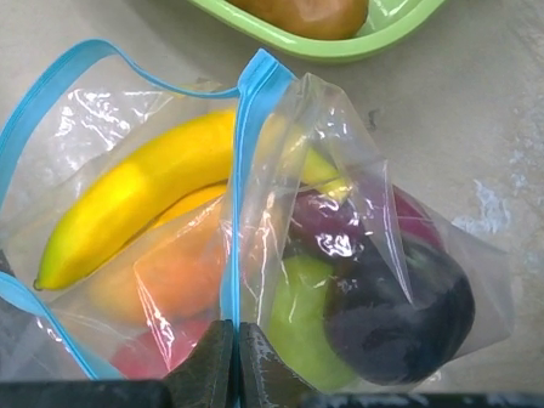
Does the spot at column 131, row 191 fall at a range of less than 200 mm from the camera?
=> No
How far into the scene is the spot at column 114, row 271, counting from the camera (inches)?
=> 10.2 in
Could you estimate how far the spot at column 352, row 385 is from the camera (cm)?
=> 21.6 cm
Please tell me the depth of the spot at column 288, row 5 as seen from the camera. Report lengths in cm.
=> 28.2 cm
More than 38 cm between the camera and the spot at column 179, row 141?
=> No
